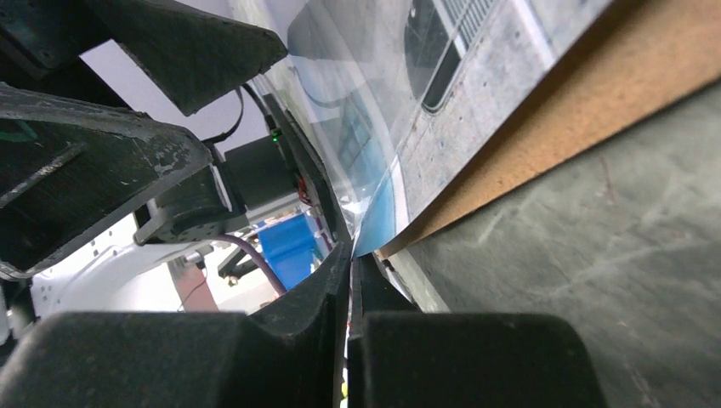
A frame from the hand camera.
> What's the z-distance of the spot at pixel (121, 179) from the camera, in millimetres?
116 mm or so.
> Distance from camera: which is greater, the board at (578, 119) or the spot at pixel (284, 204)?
My answer is the spot at pixel (284, 204).
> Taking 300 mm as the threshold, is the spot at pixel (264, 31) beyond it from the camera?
no
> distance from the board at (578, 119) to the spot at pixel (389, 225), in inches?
roughly 2.9 in
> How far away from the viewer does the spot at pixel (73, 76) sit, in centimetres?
It's 17.6 cm away.
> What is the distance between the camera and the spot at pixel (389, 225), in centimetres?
That's 11.0 cm.
